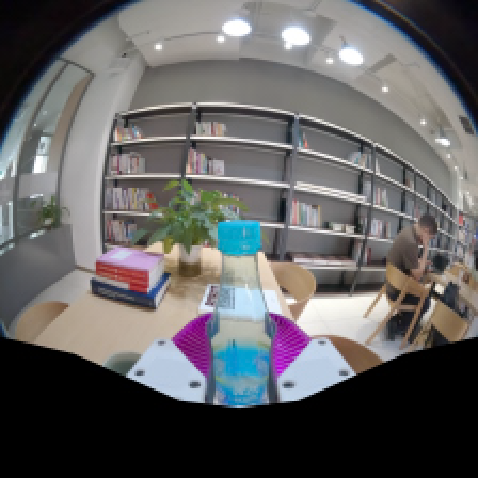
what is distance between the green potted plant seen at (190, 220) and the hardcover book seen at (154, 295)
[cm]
24.5
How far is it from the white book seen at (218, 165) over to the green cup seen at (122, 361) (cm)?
193.5
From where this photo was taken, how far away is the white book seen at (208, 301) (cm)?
52.2
